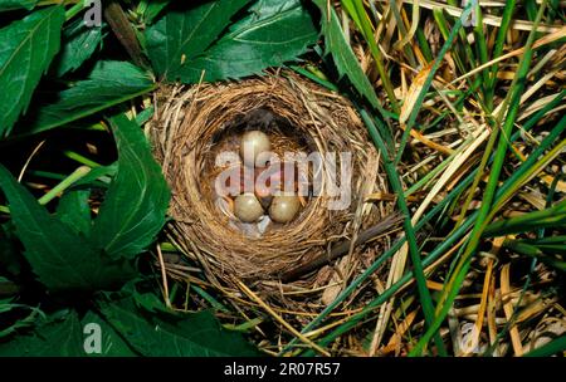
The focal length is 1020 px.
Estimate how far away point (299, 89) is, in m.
0.522
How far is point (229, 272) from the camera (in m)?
0.518
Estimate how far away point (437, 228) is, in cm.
50.9
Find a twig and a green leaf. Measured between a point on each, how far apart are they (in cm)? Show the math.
Twig: pixel (344, 248), depth ≈ 51.1 cm
Green leaf: pixel (172, 332), depth ≈ 47.3 cm
Offset in the image plane ≈ 9.0 cm
Depth offset = 51.1 − 47.3 = 3.8 cm
Total distance = √(offset in the image plane² + depth offset²) = √(9.0² + 3.8²) = 9.8 cm
